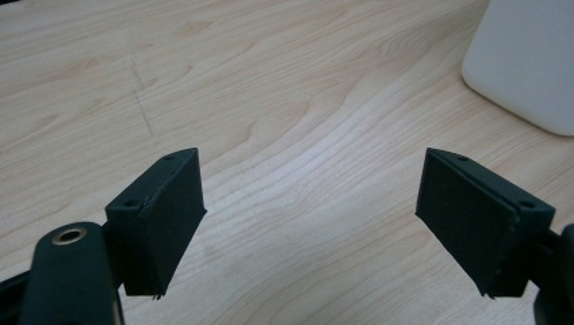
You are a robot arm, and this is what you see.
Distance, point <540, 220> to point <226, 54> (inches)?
10.5 in
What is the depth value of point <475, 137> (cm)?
21.1 cm
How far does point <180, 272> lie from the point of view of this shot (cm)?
16.1 cm
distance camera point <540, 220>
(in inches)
2.6 in
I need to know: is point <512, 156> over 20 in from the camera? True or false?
False
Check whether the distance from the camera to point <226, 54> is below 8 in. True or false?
False
